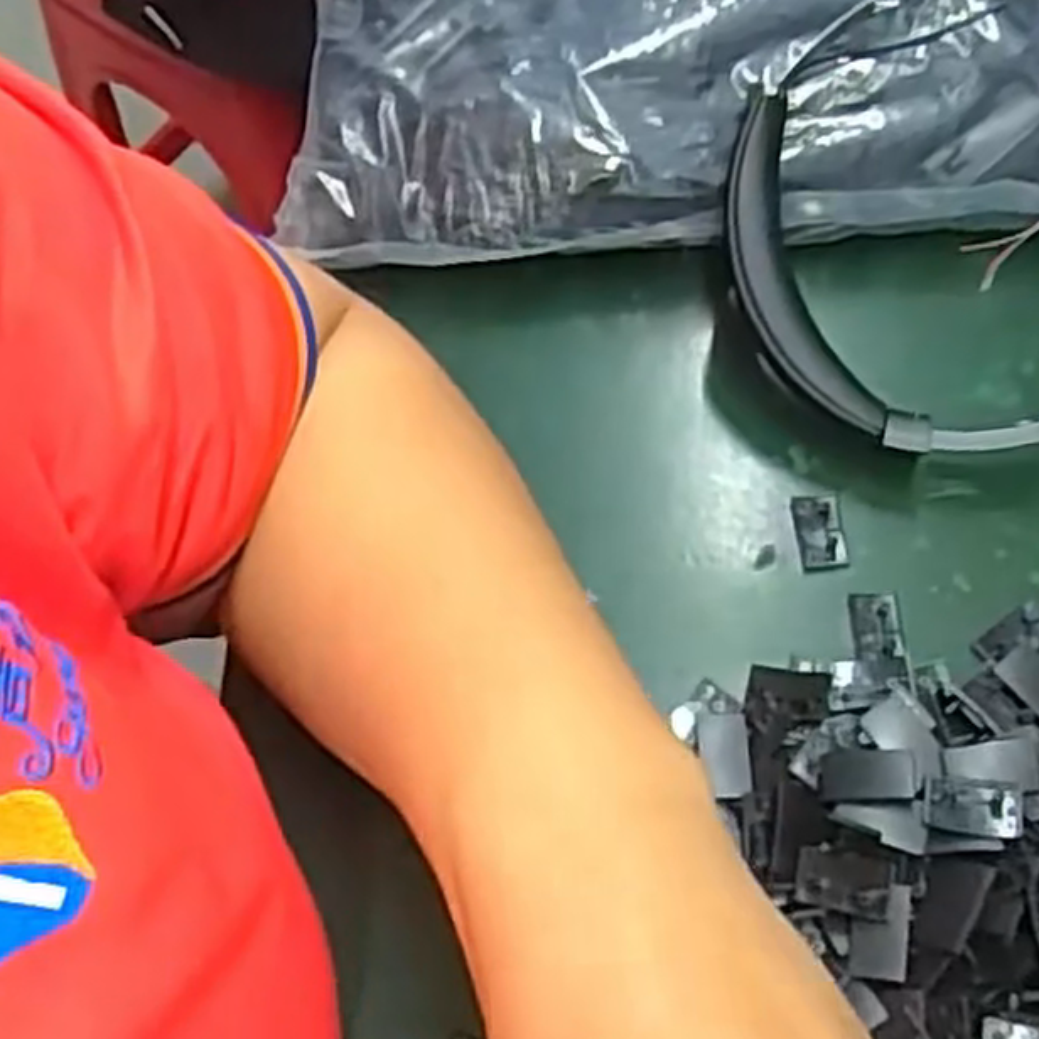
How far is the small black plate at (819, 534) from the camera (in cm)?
39.4
